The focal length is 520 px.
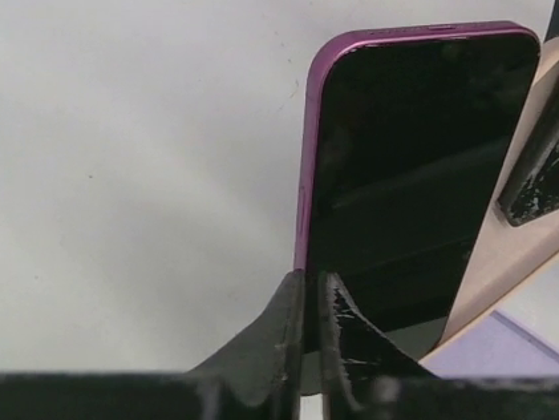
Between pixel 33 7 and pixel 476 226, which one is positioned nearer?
pixel 476 226

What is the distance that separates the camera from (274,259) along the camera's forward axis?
347 millimetres

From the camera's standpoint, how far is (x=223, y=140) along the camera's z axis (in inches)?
14.76

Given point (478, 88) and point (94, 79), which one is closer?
point (478, 88)

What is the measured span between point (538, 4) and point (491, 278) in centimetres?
30.7

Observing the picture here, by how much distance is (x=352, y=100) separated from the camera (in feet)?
0.417

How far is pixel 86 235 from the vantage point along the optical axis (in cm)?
35.5

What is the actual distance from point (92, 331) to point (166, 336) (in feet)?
0.155

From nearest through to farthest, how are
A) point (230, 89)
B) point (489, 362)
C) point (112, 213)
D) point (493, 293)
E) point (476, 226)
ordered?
1. point (476, 226)
2. point (493, 293)
3. point (489, 362)
4. point (112, 213)
5. point (230, 89)

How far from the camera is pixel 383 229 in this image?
0.159 m

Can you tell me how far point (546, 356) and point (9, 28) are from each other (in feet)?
1.480

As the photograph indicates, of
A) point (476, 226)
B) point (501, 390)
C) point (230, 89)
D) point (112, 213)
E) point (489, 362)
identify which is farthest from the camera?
point (230, 89)

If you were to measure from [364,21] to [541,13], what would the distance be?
0.474 feet

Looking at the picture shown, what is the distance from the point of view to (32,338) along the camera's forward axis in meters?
0.335

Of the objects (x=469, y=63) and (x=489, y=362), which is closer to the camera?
(x=469, y=63)

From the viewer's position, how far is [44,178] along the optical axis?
0.369 metres

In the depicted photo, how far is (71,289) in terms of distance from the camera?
34.4 centimetres

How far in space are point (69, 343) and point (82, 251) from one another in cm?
5.9

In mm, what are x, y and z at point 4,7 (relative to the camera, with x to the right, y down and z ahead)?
(-210, -155, 415)

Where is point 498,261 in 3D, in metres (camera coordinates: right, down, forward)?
(0.088, 0.020, 0.201)

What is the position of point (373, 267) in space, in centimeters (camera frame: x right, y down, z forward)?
(3.1, 1.9, 16.9)

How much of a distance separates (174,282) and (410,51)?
256 millimetres

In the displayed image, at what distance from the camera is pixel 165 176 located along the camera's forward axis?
367mm
